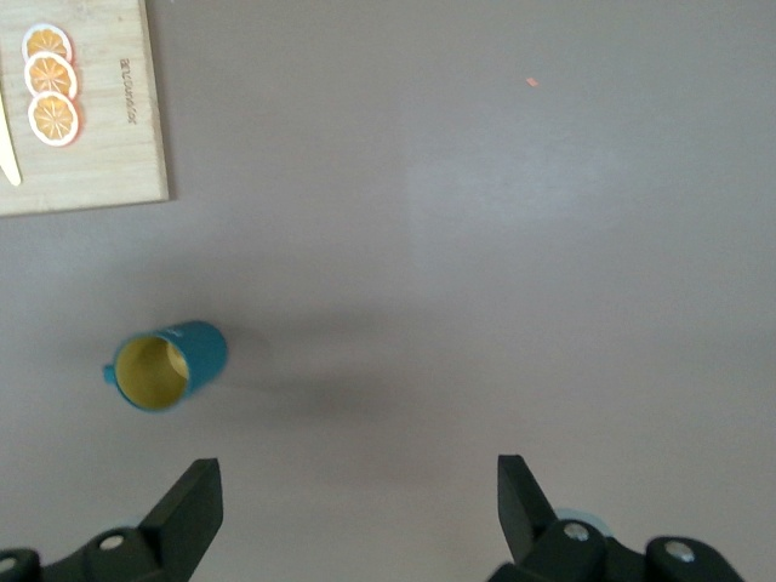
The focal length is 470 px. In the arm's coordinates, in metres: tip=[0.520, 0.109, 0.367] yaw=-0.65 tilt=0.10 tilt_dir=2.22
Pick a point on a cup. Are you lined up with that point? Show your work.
Cup: pixel (160, 366)
Going straight down, the gripper lands at: (408, 316)
Error right in the image ≈ -0.284 m
Error up in the image ≈ -0.054 m
Image right, in the arm's axes = (cos(yaw), sin(yaw)) = (cos(-0.65), sin(-0.65)) = (0.796, -0.605)
Image up, in the arm's axes = (-sin(yaw), cos(yaw)) = (0.605, 0.796)
Move = error right × image right + error up × image up = -0.284 × (0.796, -0.605) + (-0.054) × (0.605, 0.796) = (-0.259, 0.129) m
Goal = tip + move = (0.520, 0.109) + (-0.259, 0.129) = (0.261, 0.238) m
Distance to move = √((-0.259)² + 0.129²) = 0.289 m
Lined up (within 0.02 m)? 0.289 ≥ 0.02, so no
